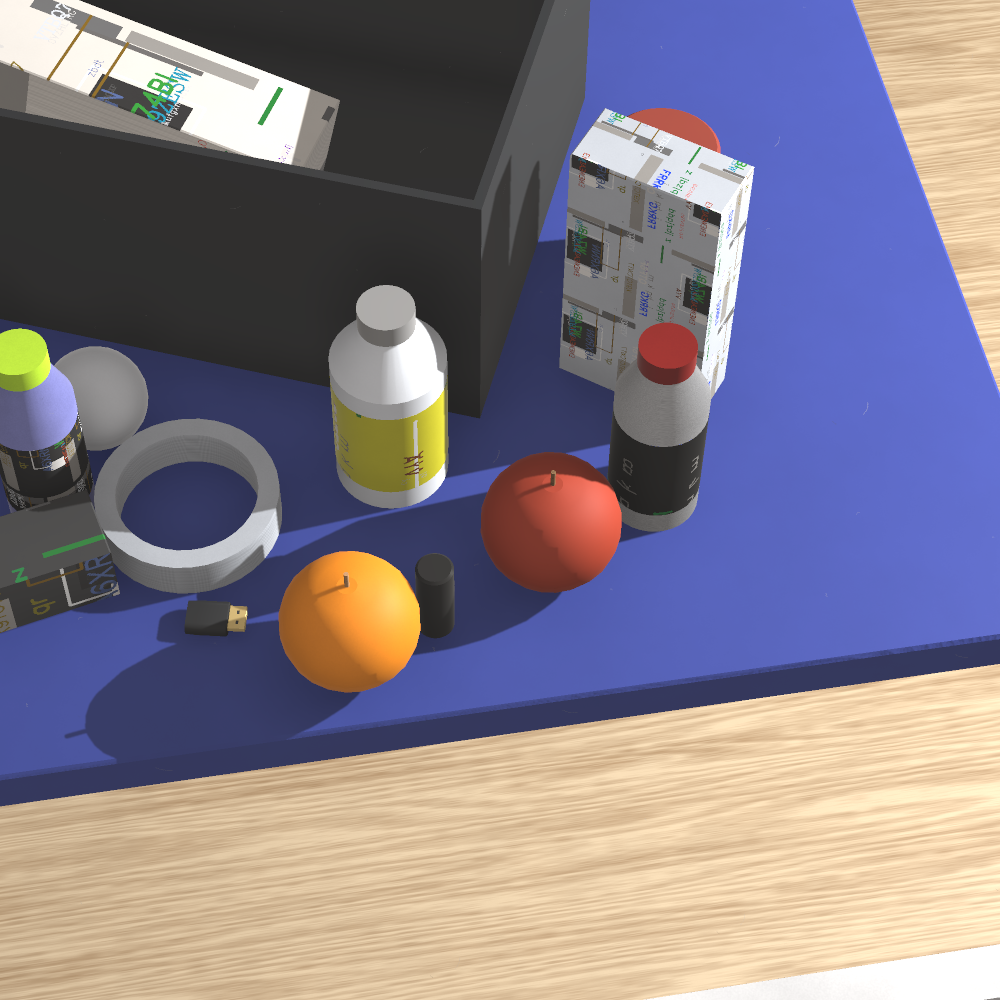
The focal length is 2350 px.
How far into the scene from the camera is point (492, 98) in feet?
4.762

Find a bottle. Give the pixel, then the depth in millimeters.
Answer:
(659, 430), 1193 millimeters

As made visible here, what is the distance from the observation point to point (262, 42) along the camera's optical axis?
1.478 metres

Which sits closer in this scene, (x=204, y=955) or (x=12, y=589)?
(x=12, y=589)

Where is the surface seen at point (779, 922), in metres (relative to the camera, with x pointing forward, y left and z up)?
(2.004, -0.239, -0.361)

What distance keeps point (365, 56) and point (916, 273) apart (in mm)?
370

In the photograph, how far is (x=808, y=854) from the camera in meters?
2.042

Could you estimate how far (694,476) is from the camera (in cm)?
124.0

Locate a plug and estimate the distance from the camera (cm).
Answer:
(214, 618), 121.9 cm

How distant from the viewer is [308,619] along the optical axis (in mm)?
1160

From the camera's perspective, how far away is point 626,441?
121.3 cm

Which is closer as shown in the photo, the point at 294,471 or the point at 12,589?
the point at 12,589

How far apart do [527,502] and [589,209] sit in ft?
0.513

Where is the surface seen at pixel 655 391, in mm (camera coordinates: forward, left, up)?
(1183, -78, 55)

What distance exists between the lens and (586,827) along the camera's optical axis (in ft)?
6.741

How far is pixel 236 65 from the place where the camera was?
1313mm

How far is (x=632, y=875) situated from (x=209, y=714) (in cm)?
89.9

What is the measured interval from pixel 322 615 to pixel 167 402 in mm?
215
